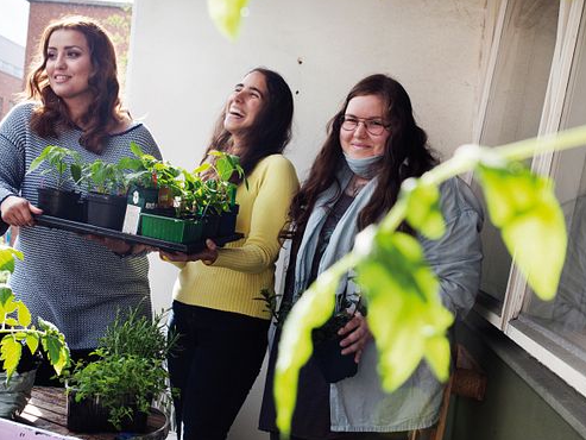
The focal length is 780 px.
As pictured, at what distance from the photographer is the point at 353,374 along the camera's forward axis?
207 centimetres

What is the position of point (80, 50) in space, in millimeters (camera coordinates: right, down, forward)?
(-648, -516, 2339)

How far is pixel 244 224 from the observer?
2400mm

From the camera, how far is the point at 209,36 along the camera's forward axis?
3356 millimetres

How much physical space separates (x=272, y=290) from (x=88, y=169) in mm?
662

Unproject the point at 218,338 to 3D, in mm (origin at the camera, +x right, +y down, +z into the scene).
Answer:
(-220, 347, 2277)

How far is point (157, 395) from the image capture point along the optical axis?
196 centimetres

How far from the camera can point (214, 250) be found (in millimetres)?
2114

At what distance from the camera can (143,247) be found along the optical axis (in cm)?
221

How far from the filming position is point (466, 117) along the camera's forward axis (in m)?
3.24

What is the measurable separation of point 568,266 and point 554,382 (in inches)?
11.2

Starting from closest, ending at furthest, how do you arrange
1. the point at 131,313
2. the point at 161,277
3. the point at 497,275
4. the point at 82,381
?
the point at 82,381 → the point at 131,313 → the point at 497,275 → the point at 161,277

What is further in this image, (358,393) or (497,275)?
(497,275)

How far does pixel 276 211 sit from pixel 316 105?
3.68 ft

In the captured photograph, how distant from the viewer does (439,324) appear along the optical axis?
27 centimetres

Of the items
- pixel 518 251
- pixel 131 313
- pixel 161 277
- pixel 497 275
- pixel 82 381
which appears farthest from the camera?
pixel 161 277

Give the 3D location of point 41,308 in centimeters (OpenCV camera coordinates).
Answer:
(-73, 26, 223)

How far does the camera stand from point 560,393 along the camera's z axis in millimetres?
1830

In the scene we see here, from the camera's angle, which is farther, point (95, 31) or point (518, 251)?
point (95, 31)

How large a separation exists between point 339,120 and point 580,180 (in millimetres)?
702

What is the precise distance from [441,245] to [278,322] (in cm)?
50

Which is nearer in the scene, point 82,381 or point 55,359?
point 55,359

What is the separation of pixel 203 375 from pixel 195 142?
1.40 metres
